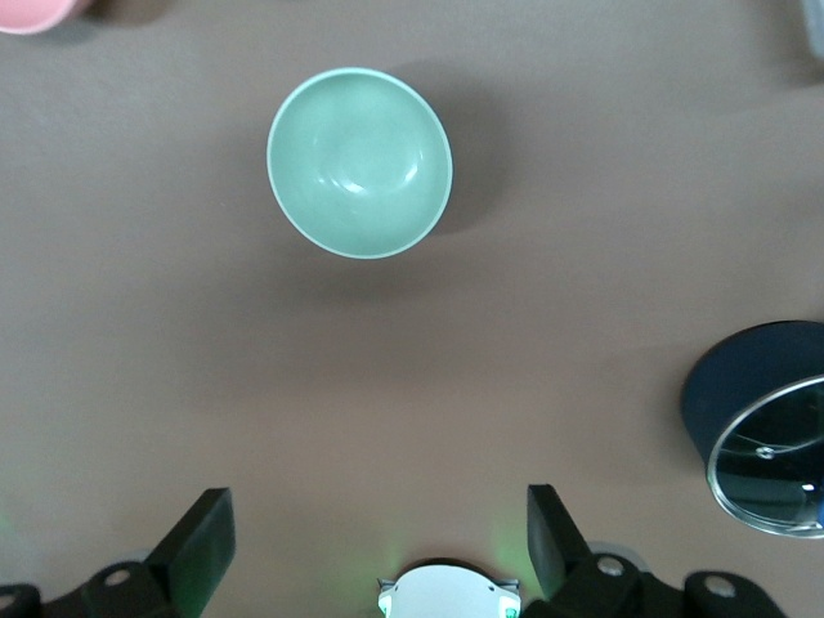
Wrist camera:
fingertip distance (the green bowl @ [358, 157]): 30.4 cm.
